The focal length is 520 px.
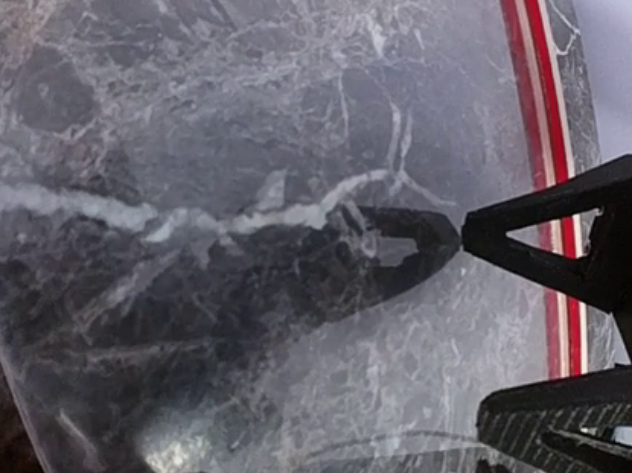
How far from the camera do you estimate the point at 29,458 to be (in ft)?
0.26

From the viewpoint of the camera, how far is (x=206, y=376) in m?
0.11

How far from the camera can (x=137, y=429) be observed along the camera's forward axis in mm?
99

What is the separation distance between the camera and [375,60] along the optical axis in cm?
16.6

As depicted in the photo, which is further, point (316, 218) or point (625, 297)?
point (625, 297)

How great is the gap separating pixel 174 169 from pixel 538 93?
244 mm

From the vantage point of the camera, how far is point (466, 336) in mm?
211

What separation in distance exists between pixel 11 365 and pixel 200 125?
0.213 ft

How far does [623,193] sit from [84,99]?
17.9cm

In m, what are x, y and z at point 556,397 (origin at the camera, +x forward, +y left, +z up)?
(0.110, -0.056, -0.038)

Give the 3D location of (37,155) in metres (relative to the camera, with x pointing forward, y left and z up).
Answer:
(0.085, 0.051, 0.014)

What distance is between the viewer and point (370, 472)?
6.21 inches

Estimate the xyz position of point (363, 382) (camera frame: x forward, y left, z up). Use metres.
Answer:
(0.155, -0.014, -0.045)

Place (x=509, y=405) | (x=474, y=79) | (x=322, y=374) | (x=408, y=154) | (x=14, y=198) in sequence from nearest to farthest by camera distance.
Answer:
(x=14, y=198) → (x=509, y=405) → (x=322, y=374) → (x=408, y=154) → (x=474, y=79)

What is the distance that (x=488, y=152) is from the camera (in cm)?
23.5

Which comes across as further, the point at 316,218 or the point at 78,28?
the point at 316,218

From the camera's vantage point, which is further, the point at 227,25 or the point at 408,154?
the point at 408,154

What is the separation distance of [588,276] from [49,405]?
0.19 metres

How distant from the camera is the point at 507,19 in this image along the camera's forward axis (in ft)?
0.89

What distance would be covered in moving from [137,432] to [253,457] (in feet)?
0.11

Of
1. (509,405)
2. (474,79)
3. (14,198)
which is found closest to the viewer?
(14,198)

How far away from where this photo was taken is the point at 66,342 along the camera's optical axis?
0.09 meters

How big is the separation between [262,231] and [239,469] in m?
0.06
